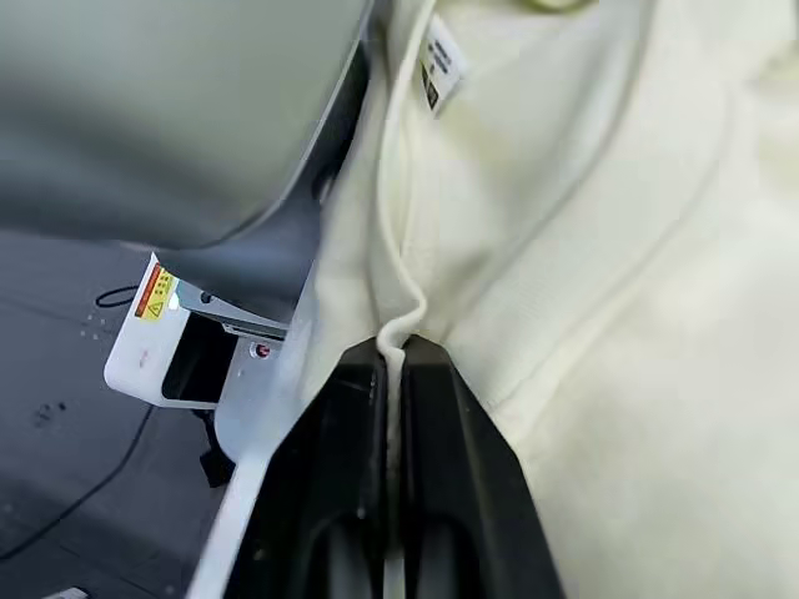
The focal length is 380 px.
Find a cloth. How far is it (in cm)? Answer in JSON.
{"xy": [583, 230], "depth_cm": 8.7}
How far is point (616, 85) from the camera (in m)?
0.09
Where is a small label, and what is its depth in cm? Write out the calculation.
Pixel: (445, 65)
Edge pixels: (421, 60), (464, 74)
Size in pixels = √((464 - 421)² + (74 - 60)²) = 45 px
True size ≈ 1.3 cm
Distance from the camera = focal length · true size / size in pixels = 380 · 1.3 / 45 = 11.0 cm
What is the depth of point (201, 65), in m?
0.07
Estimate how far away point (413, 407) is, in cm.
6.8
